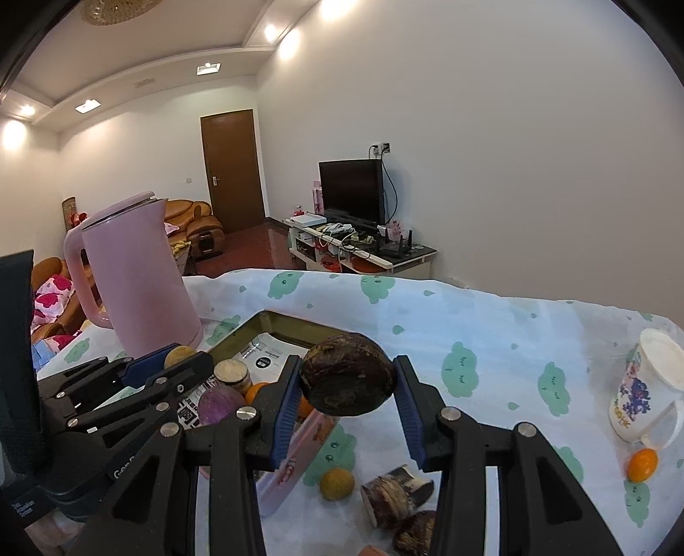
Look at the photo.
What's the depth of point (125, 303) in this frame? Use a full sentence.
Seen from the camera, point (125, 303) lies at a depth of 25.2 centimeters.
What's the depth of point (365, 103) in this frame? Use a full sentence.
Seen from the camera, point (365, 103) lies at a depth of 166.2 centimeters.
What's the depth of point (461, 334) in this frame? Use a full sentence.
Seen from the camera, point (461, 334) lies at a depth of 27.9 centimeters.
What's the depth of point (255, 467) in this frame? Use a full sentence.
Seen from the camera, point (255, 467) lies at a depth of 5.8 centimeters.
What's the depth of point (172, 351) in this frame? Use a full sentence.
Seen from the camera, point (172, 351) lies at a depth of 15.3 centimeters.
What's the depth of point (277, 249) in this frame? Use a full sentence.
Seen from the camera, point (277, 249) lies at a depth of 316.6 centimeters.
